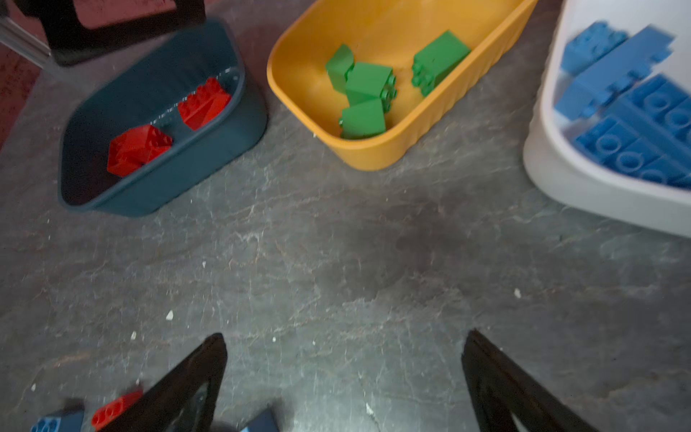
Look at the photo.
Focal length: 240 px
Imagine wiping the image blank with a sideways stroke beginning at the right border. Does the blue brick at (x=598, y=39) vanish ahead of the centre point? yes
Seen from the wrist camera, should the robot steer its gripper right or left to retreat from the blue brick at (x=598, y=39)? left
